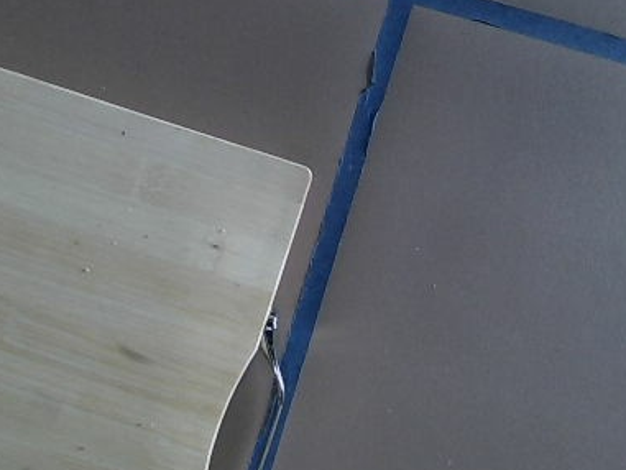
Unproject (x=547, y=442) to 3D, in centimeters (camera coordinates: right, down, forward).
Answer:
(10.4, 9.3, 34.5)

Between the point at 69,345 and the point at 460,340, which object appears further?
the point at 460,340

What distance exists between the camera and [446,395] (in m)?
0.342

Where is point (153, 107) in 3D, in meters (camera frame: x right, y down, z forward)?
(-0.070, -0.056, 0.328)

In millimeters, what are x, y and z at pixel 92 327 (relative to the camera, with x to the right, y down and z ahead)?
(-94, 40, 317)

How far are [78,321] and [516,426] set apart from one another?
0.651 feet

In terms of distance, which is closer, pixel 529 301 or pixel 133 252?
pixel 133 252

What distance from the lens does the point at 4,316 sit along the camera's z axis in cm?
31.5

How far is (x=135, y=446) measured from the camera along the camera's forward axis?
0.321m

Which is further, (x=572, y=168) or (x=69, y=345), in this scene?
(x=572, y=168)

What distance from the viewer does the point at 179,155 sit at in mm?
318

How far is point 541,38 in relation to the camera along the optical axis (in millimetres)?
336

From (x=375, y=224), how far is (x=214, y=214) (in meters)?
0.071

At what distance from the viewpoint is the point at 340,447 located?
13.41 inches

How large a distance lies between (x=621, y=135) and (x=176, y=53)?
0.196 m

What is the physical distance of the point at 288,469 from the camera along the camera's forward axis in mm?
340

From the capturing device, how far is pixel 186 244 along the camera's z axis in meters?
0.319

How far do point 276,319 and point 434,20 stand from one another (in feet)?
0.481

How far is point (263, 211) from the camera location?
32.1 centimetres

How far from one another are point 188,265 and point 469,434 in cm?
14.6

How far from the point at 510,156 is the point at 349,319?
0.100m
